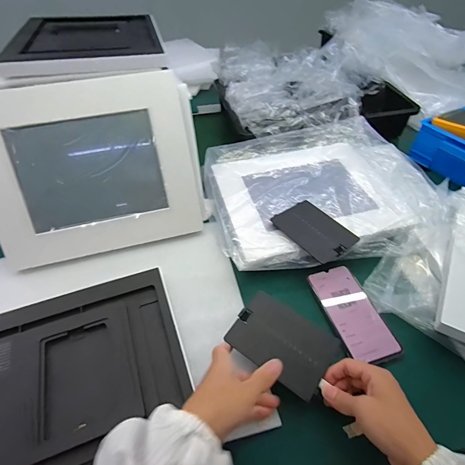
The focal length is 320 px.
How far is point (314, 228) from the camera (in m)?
0.494
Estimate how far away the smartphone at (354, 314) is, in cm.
44.6
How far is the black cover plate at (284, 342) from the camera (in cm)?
38.7
